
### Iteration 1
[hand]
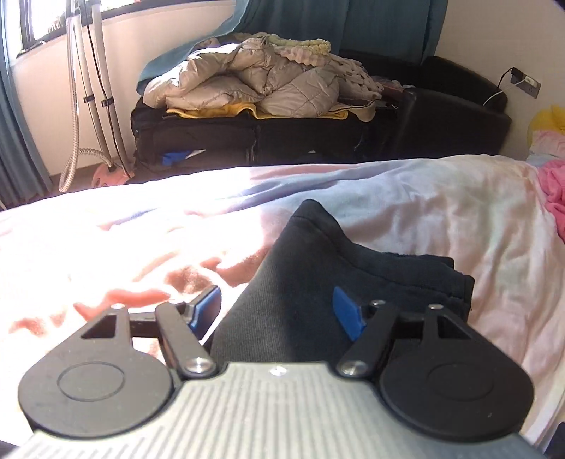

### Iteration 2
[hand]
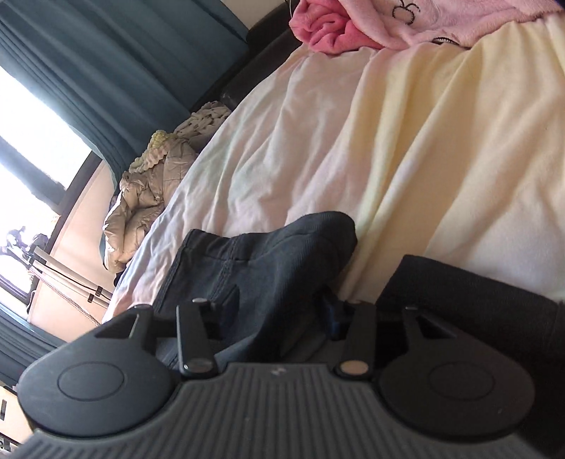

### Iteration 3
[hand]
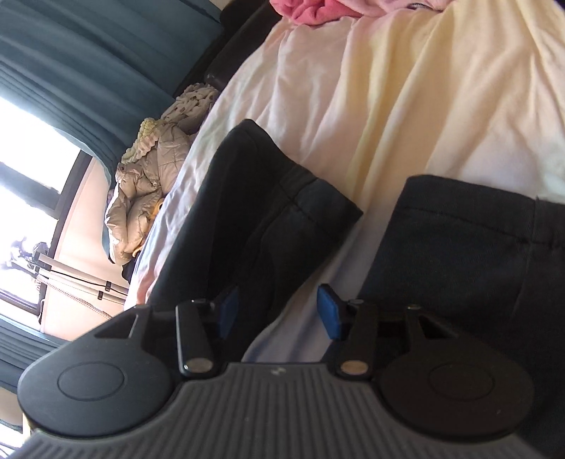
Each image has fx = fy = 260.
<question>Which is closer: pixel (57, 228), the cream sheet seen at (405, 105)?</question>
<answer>the cream sheet seen at (405, 105)</answer>
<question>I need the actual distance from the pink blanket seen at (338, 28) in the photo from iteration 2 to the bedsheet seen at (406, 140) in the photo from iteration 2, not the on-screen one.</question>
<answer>10.9 inches</answer>
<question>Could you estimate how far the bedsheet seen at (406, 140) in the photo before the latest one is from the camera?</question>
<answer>6.7 inches</answer>
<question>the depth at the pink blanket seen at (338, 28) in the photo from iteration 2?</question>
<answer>12.2 inches</answer>
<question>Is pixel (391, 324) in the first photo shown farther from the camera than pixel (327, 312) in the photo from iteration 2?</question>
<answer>no</answer>
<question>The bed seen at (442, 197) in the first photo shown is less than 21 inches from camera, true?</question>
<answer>yes</answer>
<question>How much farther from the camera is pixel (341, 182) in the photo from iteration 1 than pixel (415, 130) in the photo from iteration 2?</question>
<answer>4.3 inches</answer>
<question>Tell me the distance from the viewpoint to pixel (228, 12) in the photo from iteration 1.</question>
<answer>34.8 inches</answer>
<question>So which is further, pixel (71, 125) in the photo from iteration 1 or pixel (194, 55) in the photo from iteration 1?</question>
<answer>pixel (71, 125) in the photo from iteration 1</answer>
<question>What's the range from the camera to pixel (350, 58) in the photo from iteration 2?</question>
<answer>11.7 inches</answer>
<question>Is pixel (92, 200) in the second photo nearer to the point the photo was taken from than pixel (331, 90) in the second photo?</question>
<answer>no</answer>
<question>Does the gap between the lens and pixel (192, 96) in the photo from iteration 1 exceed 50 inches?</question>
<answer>no</answer>
